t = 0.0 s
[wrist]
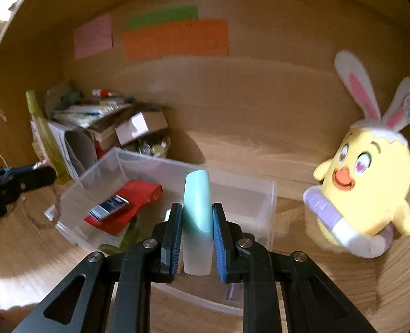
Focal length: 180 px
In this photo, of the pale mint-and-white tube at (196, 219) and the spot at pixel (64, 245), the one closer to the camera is the pale mint-and-white tube at (196, 219).
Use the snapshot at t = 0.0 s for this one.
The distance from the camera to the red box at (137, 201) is 9 inches.
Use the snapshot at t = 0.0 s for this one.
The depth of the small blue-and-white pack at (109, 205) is 8 inches.
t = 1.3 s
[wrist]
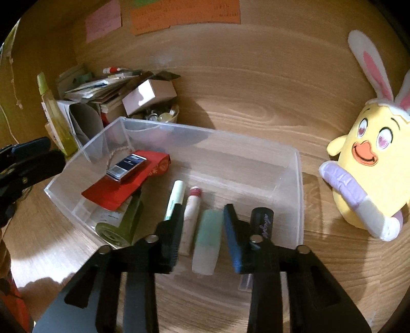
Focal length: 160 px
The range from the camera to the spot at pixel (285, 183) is 6 inches.
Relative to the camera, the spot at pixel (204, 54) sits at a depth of 8 inches.
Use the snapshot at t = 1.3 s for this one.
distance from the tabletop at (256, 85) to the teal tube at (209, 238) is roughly 9 inches
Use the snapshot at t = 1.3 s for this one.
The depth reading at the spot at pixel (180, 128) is 7 inches.
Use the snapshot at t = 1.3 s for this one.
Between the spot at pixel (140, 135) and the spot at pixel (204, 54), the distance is 7 inches.
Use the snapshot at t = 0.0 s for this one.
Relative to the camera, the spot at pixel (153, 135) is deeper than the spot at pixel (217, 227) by 9 inches.
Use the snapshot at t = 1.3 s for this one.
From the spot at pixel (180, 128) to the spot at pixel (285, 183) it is 6 inches.
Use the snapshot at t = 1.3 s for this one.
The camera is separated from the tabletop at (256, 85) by 8 inches.
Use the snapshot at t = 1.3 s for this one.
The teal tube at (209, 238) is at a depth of 6 inches.
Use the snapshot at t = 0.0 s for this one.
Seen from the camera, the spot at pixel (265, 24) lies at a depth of 7 inches.
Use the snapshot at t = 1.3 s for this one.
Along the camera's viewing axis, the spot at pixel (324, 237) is 6 inches out.
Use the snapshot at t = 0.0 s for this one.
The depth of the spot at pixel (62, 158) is 12 inches.
